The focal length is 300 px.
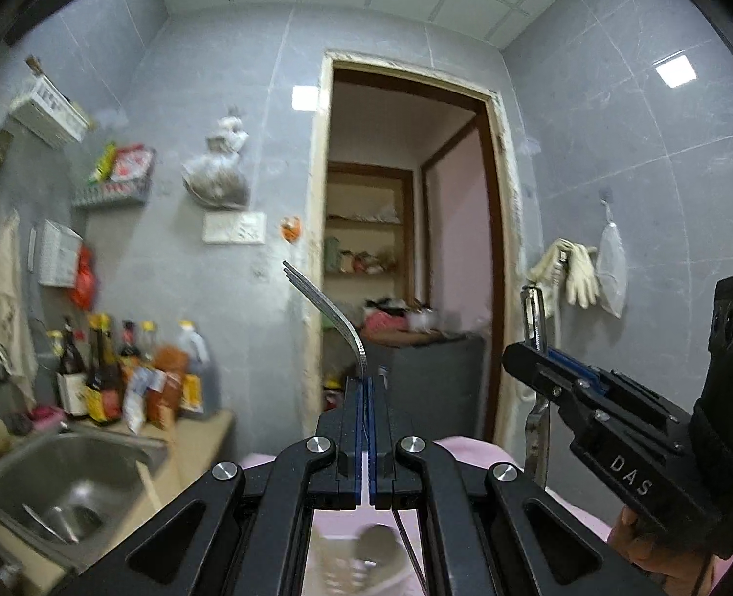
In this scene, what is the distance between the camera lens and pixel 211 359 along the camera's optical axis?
72.9 cm

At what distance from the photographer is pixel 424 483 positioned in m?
0.064

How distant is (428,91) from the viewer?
1.030 metres

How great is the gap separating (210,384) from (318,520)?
1.612 ft

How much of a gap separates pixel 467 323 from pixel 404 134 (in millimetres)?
1491

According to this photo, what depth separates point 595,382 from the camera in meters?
0.116

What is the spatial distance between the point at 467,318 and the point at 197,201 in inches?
55.13

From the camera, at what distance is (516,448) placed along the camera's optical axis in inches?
38.29

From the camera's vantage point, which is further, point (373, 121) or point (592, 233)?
point (373, 121)

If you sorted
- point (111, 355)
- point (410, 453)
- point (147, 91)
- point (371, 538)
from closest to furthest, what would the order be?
point (410, 453)
point (371, 538)
point (111, 355)
point (147, 91)

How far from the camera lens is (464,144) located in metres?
1.531

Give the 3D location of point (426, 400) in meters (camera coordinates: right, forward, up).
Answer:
(0.268, 1.269, -0.456)

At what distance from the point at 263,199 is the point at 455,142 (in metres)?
1.360

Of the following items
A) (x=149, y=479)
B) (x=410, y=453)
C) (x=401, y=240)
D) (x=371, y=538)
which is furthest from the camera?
(x=401, y=240)

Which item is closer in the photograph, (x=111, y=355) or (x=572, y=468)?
(x=111, y=355)

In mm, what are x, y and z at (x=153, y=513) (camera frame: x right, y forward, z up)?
(-301, 259, -302)

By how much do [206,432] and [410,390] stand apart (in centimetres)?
87.9

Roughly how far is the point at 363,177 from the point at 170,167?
1.666m

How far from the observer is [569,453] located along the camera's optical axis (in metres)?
0.770

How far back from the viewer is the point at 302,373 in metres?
0.797

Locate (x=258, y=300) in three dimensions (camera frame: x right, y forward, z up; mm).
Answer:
(-288, 770, -5)

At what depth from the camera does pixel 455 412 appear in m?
1.323

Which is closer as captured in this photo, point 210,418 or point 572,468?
point 210,418
